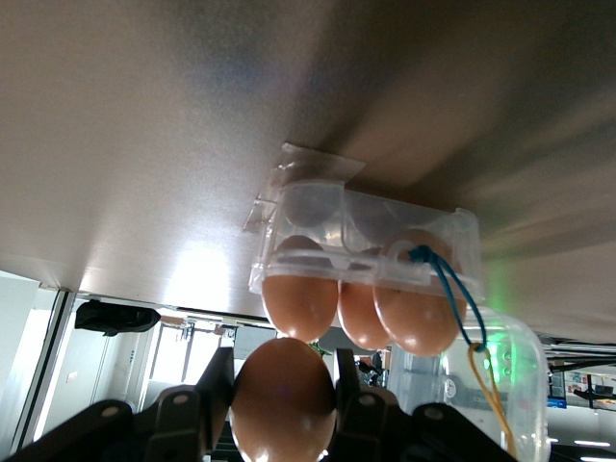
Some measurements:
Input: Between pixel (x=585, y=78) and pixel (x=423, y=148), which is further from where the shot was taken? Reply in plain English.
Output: Looks like pixel (x=423, y=148).
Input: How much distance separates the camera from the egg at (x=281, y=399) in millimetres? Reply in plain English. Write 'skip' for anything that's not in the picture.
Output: It's roughly 132 millimetres from the lens.
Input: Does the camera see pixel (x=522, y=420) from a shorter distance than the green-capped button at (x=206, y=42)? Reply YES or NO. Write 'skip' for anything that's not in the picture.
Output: skip
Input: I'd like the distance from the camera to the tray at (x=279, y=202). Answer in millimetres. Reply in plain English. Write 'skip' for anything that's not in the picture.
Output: It's about 159 millimetres away.
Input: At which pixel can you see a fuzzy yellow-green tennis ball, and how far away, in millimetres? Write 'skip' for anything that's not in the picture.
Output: skip
